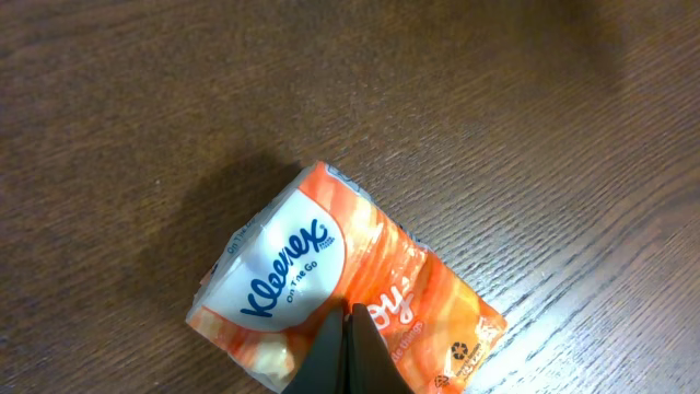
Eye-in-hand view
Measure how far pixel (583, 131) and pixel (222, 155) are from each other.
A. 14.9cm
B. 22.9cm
A.
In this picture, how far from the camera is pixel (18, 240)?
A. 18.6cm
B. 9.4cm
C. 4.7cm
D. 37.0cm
B.
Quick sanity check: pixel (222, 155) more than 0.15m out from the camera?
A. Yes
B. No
B.
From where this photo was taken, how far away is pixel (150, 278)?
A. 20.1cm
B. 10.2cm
B.
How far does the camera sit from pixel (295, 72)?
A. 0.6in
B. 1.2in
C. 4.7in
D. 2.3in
C.
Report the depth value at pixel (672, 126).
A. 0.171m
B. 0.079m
A.
